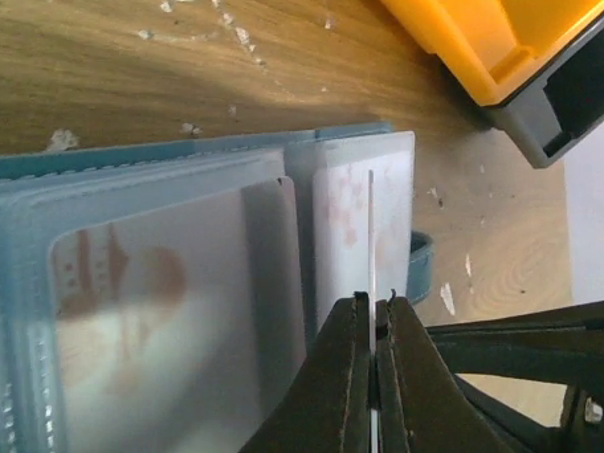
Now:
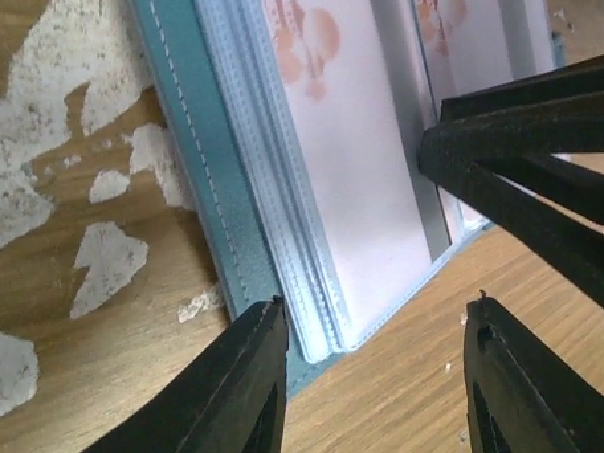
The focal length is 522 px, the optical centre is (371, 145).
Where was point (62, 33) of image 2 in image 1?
out of view
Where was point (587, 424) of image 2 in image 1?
on the gripper
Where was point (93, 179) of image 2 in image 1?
out of view
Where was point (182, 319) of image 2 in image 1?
out of view
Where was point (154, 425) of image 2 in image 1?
on the gripper
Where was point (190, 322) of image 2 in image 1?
out of view
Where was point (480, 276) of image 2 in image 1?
out of view
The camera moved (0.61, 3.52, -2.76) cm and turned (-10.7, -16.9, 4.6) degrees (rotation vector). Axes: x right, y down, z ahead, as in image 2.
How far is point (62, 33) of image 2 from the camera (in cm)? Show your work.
Match in image 1: out of view, so can't triangulate
Depth ≈ 9.8 cm
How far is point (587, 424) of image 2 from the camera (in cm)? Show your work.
Match in image 1: it moves with the camera, so can't triangulate
Depth ≈ 5.4 cm
